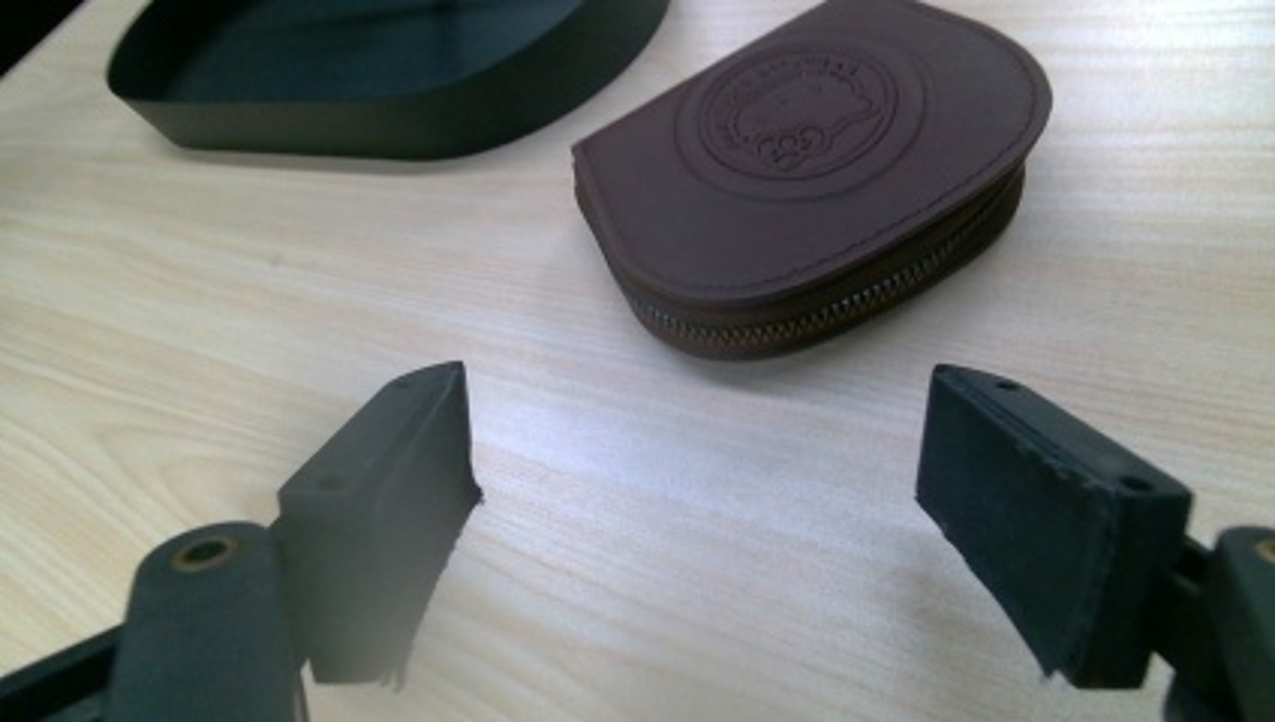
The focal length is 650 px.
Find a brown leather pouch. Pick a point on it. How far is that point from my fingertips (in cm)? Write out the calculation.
Where the fingertips would meet: pixel (687, 410), depth ≈ 11.2 cm
Brown leather pouch: pixel (807, 182), depth ≈ 14.6 cm
Ahead = object depth - fingertip depth = 14.6 - 11.2 = 3.4 cm
Right of the fingertips ≈ 3.0 cm
Down from the fingertips ≈ -4.9 cm
Total distance = √(ahead² + right² + down²) = √(3.4² + 3.0² + (-4.9)²) = 6.7 cm
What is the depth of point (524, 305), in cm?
19.0
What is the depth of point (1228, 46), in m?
0.16
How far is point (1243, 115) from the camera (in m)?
0.15
